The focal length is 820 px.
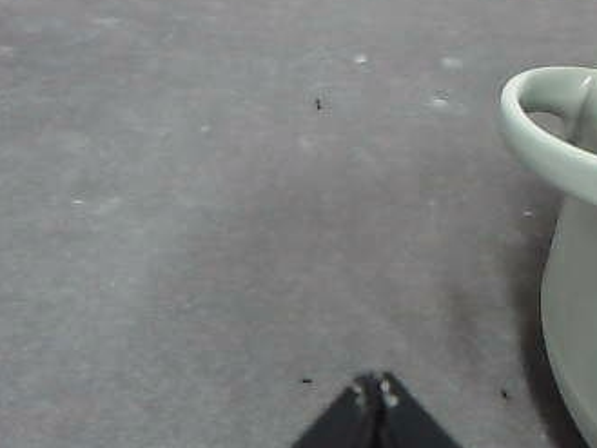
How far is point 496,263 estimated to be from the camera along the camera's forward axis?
36.8 centimetres

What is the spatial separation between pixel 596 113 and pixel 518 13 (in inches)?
18.68

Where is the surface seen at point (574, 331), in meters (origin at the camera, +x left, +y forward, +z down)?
(-0.087, 0.255, 0.034)

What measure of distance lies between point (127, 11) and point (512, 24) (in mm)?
299

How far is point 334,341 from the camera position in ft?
1.060

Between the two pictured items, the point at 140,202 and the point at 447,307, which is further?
the point at 140,202

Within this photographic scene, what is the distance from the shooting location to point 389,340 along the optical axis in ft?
1.060

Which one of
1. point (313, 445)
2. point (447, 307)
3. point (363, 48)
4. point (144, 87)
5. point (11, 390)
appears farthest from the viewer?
point (363, 48)

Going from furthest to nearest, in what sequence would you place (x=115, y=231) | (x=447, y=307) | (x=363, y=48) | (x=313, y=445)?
(x=363, y=48) → (x=115, y=231) → (x=447, y=307) → (x=313, y=445)

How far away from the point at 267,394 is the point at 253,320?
0.140 feet

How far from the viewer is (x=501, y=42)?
24.13 inches

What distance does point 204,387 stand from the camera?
301 millimetres

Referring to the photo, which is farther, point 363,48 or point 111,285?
point 363,48

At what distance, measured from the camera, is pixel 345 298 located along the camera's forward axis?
346 millimetres

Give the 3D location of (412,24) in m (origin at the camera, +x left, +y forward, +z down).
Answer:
(-0.089, 0.641, -0.156)

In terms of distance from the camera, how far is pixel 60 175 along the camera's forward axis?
1.417ft

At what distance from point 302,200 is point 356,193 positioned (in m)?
0.029

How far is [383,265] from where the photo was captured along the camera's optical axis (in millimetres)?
367

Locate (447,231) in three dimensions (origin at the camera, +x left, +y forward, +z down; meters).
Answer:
(-0.071, 0.390, 0.003)

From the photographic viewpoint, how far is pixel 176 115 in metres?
0.494

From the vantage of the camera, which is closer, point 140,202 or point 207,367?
point 207,367

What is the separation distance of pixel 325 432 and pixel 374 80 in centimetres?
45.8

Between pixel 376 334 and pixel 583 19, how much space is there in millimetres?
447
